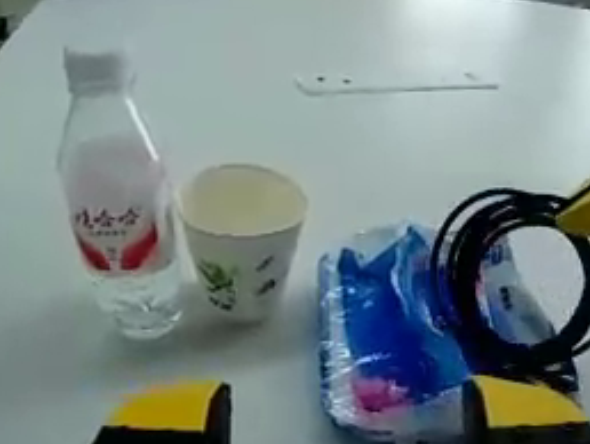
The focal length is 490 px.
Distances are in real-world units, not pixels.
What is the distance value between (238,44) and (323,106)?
224mm

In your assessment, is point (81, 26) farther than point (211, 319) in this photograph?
Yes

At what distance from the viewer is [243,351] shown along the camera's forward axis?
28.4 centimetres

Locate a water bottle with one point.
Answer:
(117, 191)

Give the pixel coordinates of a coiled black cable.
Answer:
(517, 282)

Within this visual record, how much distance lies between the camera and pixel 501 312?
0.30m

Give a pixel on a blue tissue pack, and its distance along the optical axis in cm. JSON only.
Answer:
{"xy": [392, 328], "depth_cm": 27.2}

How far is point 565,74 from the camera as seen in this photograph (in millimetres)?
717

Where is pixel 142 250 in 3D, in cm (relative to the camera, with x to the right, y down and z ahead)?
(-7.7, 1.5, 23.6)

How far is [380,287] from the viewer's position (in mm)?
295

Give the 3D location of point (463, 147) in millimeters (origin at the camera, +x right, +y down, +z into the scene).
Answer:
(178, -78, 486)

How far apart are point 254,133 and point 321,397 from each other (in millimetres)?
294

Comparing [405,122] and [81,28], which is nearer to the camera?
[405,122]

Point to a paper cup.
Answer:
(241,236)

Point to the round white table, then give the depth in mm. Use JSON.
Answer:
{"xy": [357, 179], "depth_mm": 428}

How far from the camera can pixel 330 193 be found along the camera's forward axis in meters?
0.41

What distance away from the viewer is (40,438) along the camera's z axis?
0.22 metres

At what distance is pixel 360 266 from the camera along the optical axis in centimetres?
30.3

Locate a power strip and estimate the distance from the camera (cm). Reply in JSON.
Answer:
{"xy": [396, 83], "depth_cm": 60.0}

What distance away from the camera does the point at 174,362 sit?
0.896 ft

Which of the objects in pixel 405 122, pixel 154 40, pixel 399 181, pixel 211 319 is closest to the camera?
pixel 211 319

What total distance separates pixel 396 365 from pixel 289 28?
64.4cm

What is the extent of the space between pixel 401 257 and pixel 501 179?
211 mm
